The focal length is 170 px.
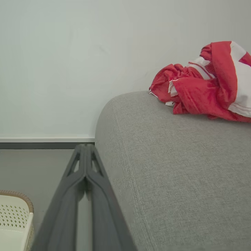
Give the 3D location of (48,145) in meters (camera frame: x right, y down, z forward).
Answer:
(-0.343, 0.091, 0.718)

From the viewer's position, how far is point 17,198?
1.228ft

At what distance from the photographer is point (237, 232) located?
7.89 inches

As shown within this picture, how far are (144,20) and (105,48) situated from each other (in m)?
0.14

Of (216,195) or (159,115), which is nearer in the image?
(216,195)

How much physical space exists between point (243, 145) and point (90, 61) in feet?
1.54

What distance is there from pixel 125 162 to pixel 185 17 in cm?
50.8

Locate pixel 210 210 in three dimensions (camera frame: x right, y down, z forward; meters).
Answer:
(0.095, 0.097, 0.218)

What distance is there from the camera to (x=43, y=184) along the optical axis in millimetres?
573

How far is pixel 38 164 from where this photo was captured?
64.2 centimetres

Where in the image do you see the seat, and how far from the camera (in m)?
[196,173], 0.258 m

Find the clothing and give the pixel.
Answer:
(216,87)

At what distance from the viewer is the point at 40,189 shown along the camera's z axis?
0.55m

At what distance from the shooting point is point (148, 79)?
2.139ft

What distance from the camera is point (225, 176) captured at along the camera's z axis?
0.26m

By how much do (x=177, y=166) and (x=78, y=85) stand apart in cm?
46.4

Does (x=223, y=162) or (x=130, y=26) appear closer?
(x=223, y=162)

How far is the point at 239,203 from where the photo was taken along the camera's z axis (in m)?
0.23

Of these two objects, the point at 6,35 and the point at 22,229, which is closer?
the point at 22,229
